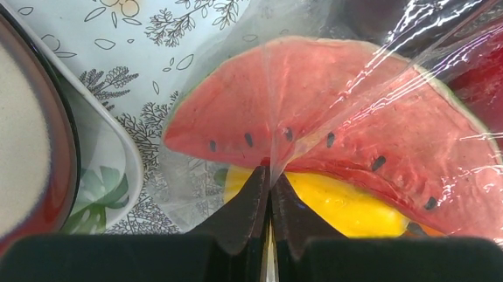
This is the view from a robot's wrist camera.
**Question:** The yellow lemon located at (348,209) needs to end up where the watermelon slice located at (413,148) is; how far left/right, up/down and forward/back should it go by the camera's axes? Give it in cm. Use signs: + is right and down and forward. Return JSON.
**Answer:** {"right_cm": 2.3, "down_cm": -2.6, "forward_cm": -1.2}

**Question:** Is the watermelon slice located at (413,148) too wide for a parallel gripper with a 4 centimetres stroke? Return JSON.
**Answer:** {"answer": true}

